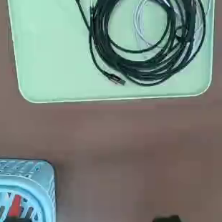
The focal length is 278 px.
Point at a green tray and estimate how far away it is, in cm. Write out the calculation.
Location: (46, 39)
Endpoints: (11, 31), (213, 31)
Apparent size = 213 − 11 = 202 px
Physical size ≈ 38.3 cm
Distance from the camera = focal length × physical size / apparent size = 278 × 38.3 / 202 = 52.7 cm
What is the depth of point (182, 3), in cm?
49.9
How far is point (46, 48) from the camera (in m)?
0.535
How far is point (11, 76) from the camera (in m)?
0.551
